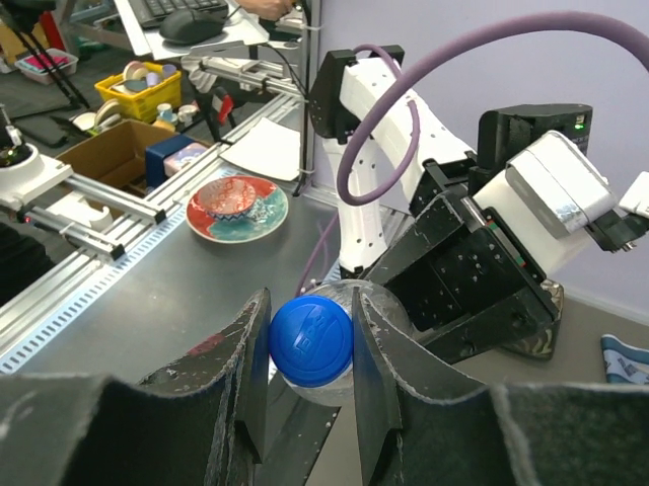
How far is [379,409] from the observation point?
3.2 centimetres

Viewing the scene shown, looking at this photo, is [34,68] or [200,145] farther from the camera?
[34,68]

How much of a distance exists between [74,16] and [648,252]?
398.0 centimetres

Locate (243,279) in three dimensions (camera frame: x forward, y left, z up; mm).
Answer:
(756, 153, -64)

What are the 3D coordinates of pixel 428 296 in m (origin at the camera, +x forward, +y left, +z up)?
(0.259, -0.068, -0.032)

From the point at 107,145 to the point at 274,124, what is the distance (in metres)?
0.997

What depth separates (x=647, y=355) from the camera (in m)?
0.678

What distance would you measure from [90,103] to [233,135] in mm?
2229

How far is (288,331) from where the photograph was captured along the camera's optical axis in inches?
4.06

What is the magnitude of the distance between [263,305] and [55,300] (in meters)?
0.733

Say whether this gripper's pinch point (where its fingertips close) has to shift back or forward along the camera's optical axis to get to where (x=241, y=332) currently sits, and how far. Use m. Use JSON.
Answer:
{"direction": "back", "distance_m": 0.045}

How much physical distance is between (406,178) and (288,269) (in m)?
0.432

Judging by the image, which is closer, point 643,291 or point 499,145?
point 499,145

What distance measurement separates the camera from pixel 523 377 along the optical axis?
25.27 inches

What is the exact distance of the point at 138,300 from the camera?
0.710 m

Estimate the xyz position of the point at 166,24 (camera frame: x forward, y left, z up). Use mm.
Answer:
(583, 234, 329)

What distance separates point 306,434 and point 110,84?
301.8 cm

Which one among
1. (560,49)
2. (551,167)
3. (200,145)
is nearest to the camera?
(551,167)

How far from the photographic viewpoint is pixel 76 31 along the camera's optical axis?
3.151 metres

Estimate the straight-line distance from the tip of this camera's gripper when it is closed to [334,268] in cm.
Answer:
63.3

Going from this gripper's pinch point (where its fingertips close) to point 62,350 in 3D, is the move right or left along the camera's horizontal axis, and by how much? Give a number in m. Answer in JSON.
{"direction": "left", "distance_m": 0.419}

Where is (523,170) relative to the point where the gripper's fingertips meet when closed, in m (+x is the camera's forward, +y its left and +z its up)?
(0.035, -0.097, 0.055)

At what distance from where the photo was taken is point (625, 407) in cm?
3.5

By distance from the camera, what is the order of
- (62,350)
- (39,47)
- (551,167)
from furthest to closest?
(39,47) > (62,350) > (551,167)

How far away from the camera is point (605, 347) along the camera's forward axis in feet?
2.223

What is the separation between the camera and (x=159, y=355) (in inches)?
25.06

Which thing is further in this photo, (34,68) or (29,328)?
(34,68)
